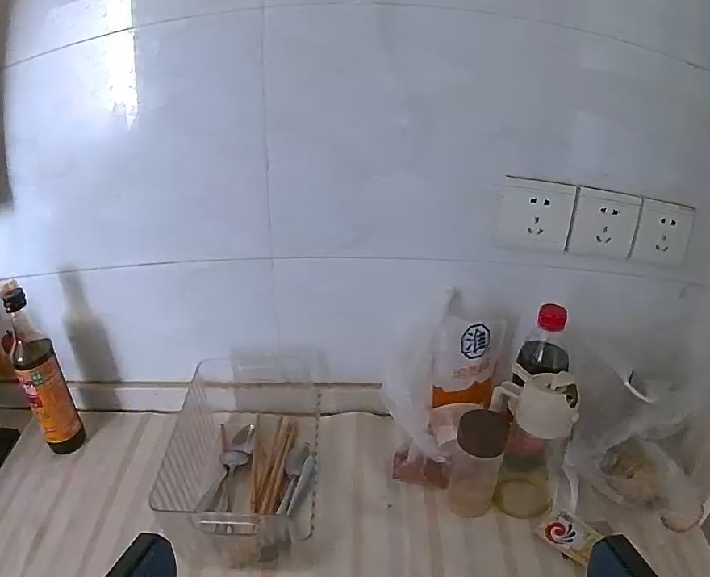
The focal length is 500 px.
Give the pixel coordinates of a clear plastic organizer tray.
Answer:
[178, 468]

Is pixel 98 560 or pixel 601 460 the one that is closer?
pixel 98 560

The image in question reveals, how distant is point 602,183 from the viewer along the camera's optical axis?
0.52 meters

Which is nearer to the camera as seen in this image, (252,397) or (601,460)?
(601,460)

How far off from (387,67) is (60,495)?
636mm

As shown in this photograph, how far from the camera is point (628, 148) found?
498mm

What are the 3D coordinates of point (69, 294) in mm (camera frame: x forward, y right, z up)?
(606, -390, 11)

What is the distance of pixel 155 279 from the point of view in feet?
1.96

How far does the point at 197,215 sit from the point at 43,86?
266mm

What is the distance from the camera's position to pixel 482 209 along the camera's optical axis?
0.55 m

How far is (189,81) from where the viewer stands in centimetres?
48.9

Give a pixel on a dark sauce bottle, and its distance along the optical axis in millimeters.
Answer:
[46, 388], 548 millimeters

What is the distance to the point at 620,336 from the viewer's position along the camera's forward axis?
1.995ft

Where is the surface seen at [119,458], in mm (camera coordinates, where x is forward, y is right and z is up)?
(588, -321, -213)

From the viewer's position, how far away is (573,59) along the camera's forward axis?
0.46m

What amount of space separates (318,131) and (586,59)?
0.981ft

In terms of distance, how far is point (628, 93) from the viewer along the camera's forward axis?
47.0cm

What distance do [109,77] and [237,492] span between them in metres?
0.51
